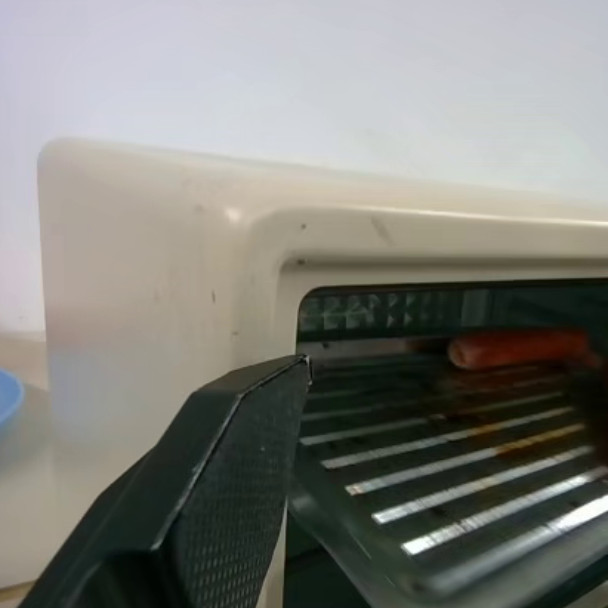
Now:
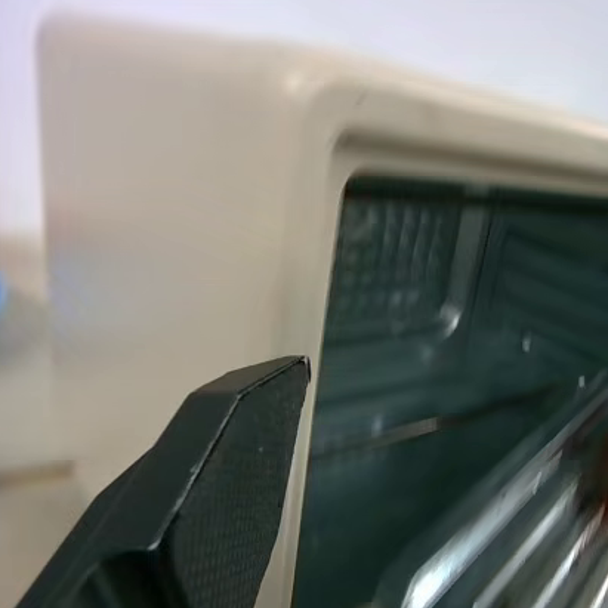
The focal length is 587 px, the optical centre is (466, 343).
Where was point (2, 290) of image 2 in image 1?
[16, 395]
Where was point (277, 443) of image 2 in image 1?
on the gripper
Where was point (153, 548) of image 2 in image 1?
on the gripper
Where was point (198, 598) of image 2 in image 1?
on the gripper
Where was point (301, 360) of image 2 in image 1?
on the gripper
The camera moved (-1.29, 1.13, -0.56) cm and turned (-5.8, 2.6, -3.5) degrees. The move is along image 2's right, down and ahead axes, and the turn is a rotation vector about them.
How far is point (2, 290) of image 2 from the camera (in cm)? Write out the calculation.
In image 1: (16, 395)
Lens distortion: too large to triangulate
Depth by eye ≈ 35.7 cm
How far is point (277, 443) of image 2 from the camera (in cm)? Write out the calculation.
In image 1: it moves with the camera, so can't triangulate
Depth by eye ≈ 8.7 cm
